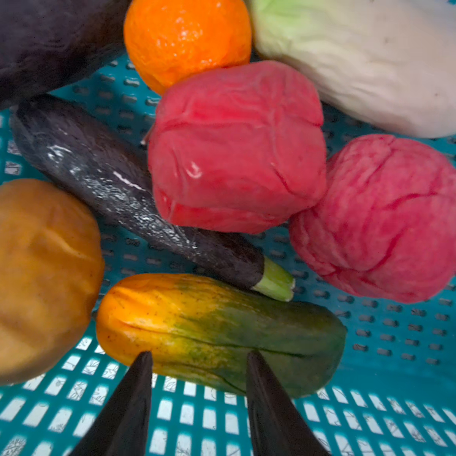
Prompt: For the food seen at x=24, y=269 to reach the teal basket seen at x=450, y=380, which depth direction relative to the camera is needed: farther or closer?
A) closer
B) farther
Response: B

Prompt: left or right: which way does the teal basket seen at x=450, y=380 go to reach the dark eggplant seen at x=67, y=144?
A) left
B) right
Response: A

Prompt: Sideways direction to move the gripper away from the food?
A) right
B) left
Response: A

Prompt: For moving the teal basket seen at x=450, y=380 to the dark eggplant, state the direction in the image: up or down.
A) up
B) down
Response: A

